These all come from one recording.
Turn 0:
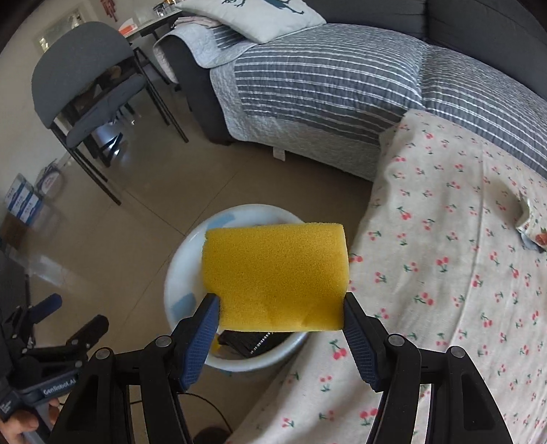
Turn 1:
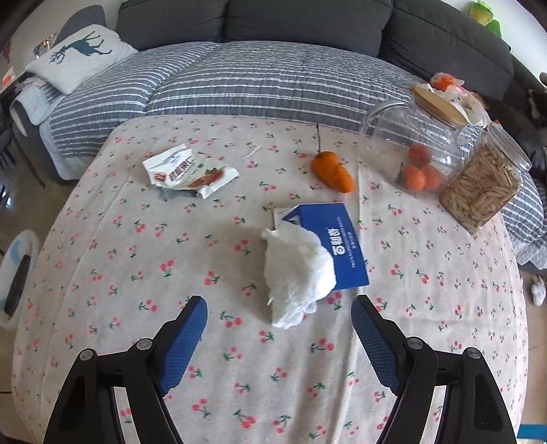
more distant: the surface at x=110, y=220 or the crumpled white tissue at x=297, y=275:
the surface at x=110, y=220
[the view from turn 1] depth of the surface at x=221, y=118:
331 millimeters
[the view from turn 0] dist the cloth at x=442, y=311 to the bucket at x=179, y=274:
286 millimeters
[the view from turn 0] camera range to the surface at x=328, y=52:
362 millimeters
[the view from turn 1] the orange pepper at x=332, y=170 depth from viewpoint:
247 millimeters
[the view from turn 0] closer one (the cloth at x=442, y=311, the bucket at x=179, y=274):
the cloth
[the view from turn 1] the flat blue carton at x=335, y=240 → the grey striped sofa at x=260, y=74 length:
341 millimeters
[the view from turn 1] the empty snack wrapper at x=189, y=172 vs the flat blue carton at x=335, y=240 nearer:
the flat blue carton
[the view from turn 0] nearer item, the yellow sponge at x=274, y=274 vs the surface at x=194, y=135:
the yellow sponge at x=274, y=274
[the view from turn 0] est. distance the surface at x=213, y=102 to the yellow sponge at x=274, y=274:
704 millimeters
